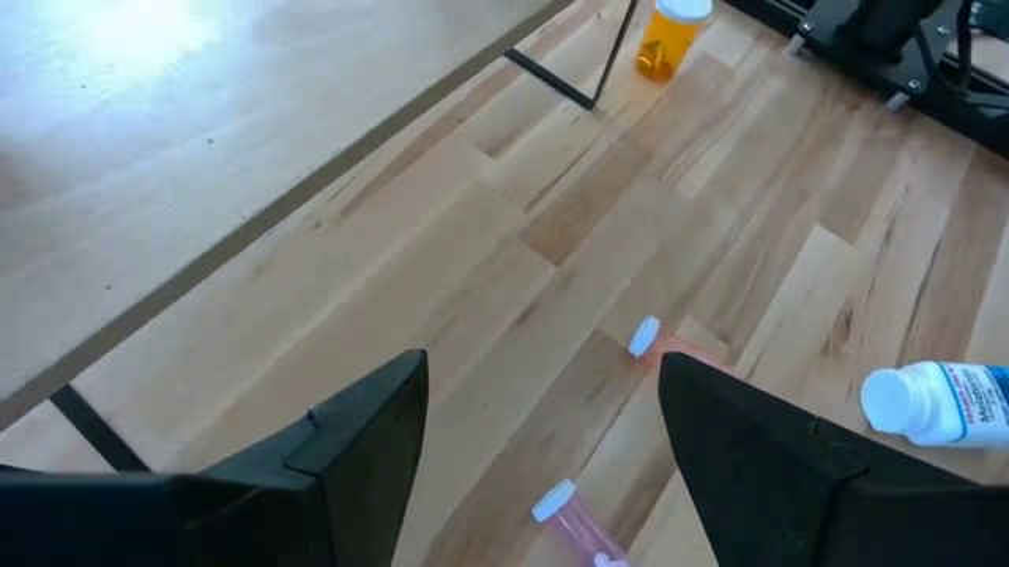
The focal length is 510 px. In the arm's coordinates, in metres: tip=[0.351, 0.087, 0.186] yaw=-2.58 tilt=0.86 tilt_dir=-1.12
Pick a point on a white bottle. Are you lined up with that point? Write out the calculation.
White bottle: at (934, 402)
Going straight down, the gripper lands at: (482, 495)
Error right in the image ≈ 0.269 m
Error up in the image ≈ 0.050 m
Image right, in the arm's axes = (cos(yaw), sin(yaw)) = (cos(-2.58), sin(-2.58)) = (-0.846, -0.533)
Image up, in the arm's axes = (-sin(yaw), cos(yaw)) = (0.533, -0.846)
Move = error right × image right + error up × image up = 0.269 × (-0.846, -0.533) + 0.050 × (0.533, -0.846) = (-0.201, -0.186) m
New position = tip + move = (0.351, 0.087) + (-0.201, -0.186) = (0.150, -0.099) m
Distance to move = √((-0.201)² + (-0.186)²) = 0.274 m
Lined up (within 0.02 m)? 0.274 ≥ 0.02, so no
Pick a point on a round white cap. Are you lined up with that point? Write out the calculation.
Round white cap: at (891, 403)
Going straight down, the gripper lands at: (482, 495)
Error right in the image ≈ 0.254 m
Error up in the image ≈ 0.053 m
Image right, in the arm's axes = (cos(yaw), sin(yaw)) = (cos(-2.58), sin(-2.58)) = (-0.846, -0.533)
Image up, in the arm's axes = (-sin(yaw), cos(yaw)) = (0.533, -0.846)
Move = error right × image right + error up × image up = 0.254 × (-0.846, -0.533) + 0.053 × (0.533, -0.846) = (-0.187, -0.180) m
New position = tip + move = (0.351, 0.087) + (-0.187, -0.180) = (0.164, -0.093) m
Distance to move = √((-0.187)² + (-0.180)²) = 0.260 m
Lined up (within 0.02 m)? 0.260 ≥ 0.02, so no
